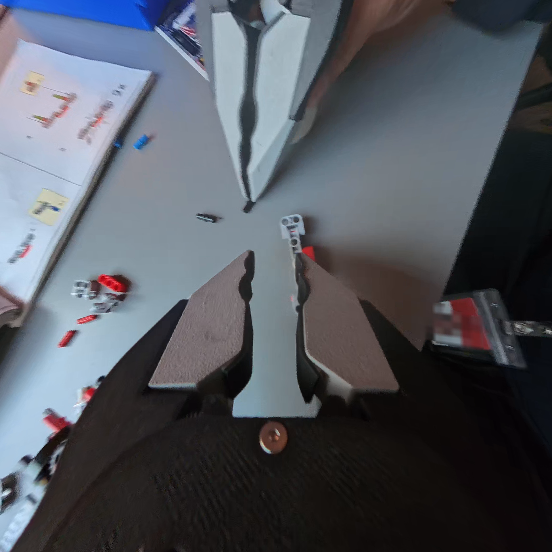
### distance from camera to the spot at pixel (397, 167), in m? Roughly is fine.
roughly 0.17 meters

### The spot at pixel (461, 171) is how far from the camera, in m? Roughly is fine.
roughly 0.16 meters

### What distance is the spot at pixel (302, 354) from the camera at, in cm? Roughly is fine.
roughly 7 centimeters

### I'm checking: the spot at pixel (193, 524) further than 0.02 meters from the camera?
yes

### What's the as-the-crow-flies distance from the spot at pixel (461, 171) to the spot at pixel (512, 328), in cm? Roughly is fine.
roughly 11 centimeters

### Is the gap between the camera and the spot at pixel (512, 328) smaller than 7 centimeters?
no

